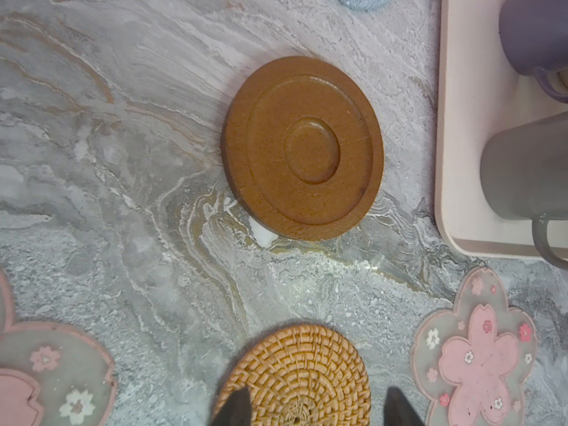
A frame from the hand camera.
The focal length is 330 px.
Pixel (25, 358) closer than pixel (469, 49)?
a. No
b. Yes
b.
Find which of pixel (98, 344) and pixel (494, 369) lies farther from the camera.
a. pixel (98, 344)
b. pixel (494, 369)
b.
If I'm looking through this camera, how far away is pixel (17, 13)?
a. 6.7 inches
b. 0.7 inches
c. 3.1 inches
d. 1.4 inches
a.
Which has the larger distance to the camera, pixel (56, 197) or pixel (455, 125)?
a. pixel (455, 125)
b. pixel (56, 197)
a.
How far apart are pixel (98, 344) and pixel (455, 125) in real space, point to point?
a. 11.2 inches
b. 21.6 inches
a.
Give the 3D distance separating pixel (56, 197) and pixel (469, 49).
a. 12.5 inches
b. 26.2 inches
a.
